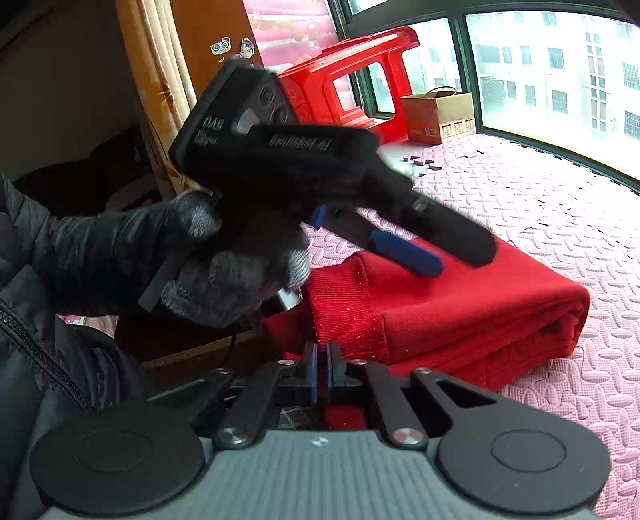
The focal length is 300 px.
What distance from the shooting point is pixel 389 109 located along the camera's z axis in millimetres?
1145

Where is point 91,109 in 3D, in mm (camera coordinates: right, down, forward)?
(-1224, -899, 1050)

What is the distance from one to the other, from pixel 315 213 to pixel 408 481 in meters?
0.15

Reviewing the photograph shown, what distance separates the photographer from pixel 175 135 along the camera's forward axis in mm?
674

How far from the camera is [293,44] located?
0.97m

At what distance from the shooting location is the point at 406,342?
0.575 ft

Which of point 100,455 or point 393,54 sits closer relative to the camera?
point 100,455

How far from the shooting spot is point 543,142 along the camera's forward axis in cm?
57.9

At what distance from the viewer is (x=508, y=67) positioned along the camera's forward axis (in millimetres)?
548

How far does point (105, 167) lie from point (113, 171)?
0.08m

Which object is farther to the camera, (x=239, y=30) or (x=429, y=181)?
(x=239, y=30)

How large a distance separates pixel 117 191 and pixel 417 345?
1.56m

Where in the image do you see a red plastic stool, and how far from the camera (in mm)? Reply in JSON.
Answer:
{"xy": [313, 96], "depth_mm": 655}

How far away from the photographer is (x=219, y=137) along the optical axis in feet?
0.50

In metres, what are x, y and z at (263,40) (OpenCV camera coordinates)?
(-0.228, -0.956, 0.907)

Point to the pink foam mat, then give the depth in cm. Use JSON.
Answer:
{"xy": [560, 224], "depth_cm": 34.1}

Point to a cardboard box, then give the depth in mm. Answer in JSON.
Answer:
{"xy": [440, 116], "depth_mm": 679}

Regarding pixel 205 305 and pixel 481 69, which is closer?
pixel 205 305

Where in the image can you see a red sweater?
(460,304)

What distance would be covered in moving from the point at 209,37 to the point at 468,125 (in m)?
0.96

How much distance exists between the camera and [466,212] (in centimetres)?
42.2
